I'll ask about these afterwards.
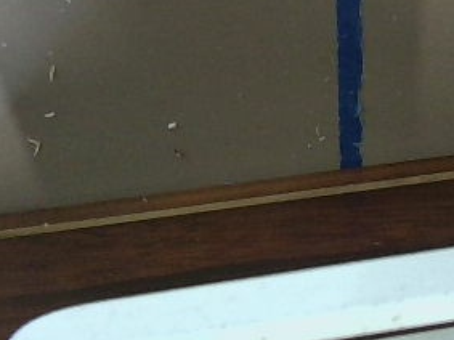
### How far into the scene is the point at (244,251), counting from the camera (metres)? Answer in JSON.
{"value_m": 0.284}

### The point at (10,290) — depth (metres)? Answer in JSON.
{"value_m": 0.287}

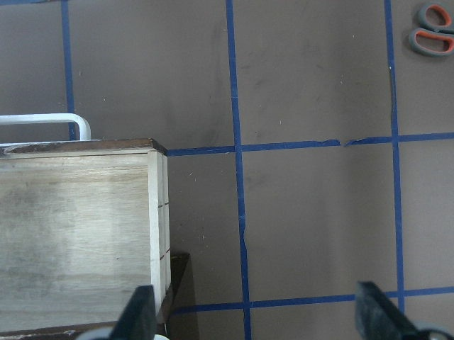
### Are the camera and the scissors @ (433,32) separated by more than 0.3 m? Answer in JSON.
{"value": true}

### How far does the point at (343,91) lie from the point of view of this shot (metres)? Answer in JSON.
{"value_m": 0.494}

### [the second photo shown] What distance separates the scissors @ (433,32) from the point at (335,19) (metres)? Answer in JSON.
{"value_m": 0.146}

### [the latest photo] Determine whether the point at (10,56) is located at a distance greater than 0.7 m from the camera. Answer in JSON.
{"value": false}

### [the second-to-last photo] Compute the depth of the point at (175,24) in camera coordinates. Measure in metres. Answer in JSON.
{"value_m": 0.281}

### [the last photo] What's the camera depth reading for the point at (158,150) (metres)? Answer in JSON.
{"value_m": 0.342}

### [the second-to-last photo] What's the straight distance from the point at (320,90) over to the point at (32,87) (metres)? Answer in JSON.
{"value_m": 0.108}

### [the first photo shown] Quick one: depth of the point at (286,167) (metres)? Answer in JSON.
{"value_m": 0.316}

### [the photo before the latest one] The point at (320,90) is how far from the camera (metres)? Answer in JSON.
{"value_m": 0.296}

